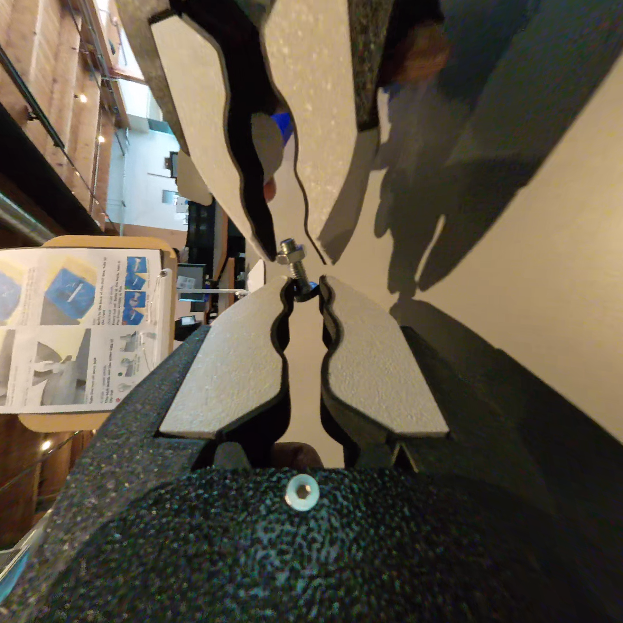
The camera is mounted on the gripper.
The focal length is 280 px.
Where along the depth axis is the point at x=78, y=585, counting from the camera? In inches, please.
1.6 in
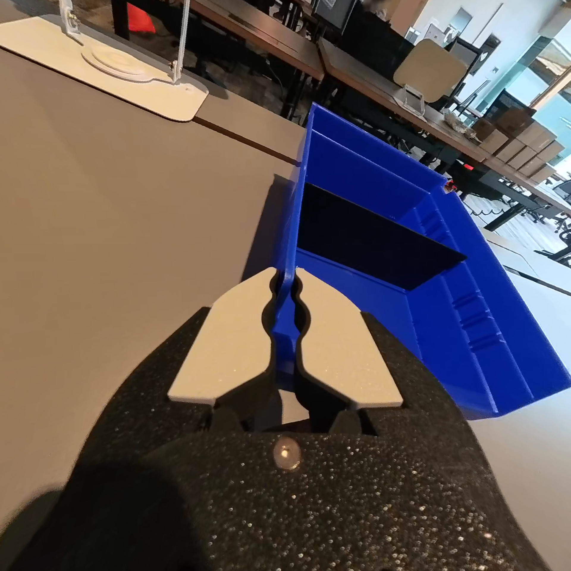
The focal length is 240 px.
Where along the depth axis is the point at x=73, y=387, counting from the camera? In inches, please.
5.4 in
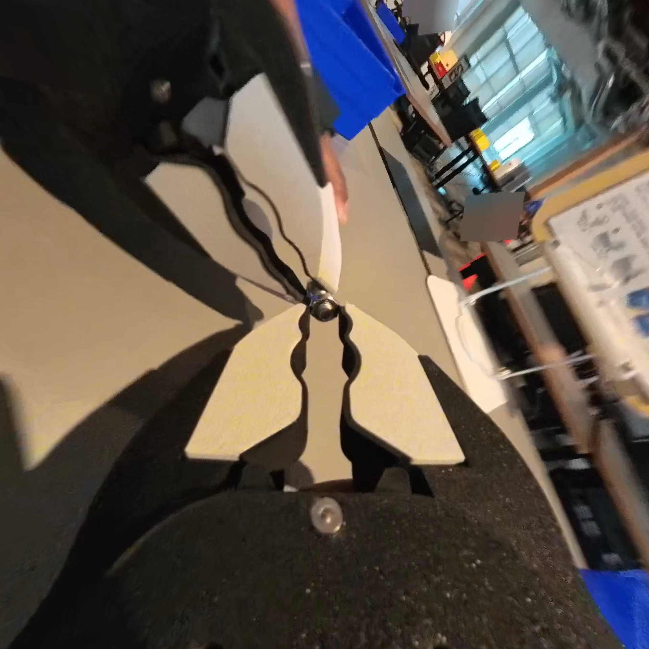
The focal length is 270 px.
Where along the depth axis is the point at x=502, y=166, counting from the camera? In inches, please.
145.2 in
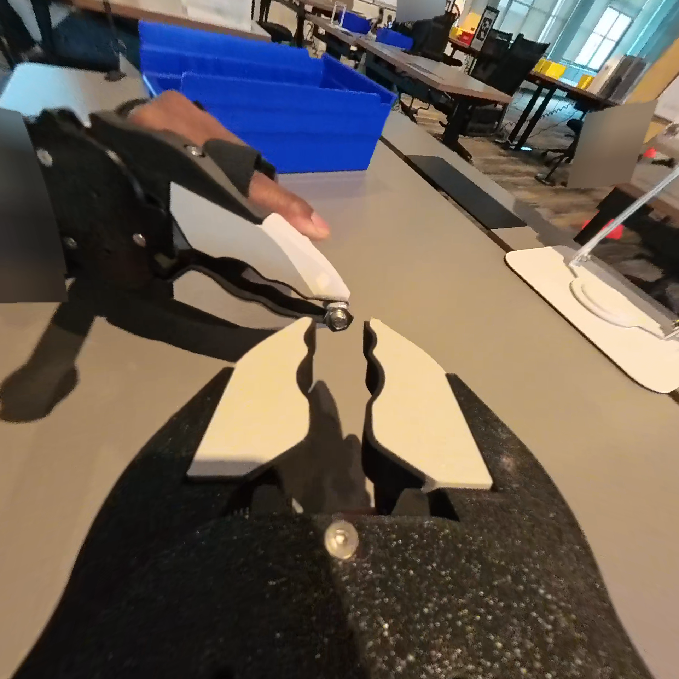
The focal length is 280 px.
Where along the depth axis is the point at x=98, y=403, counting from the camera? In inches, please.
6.9 in
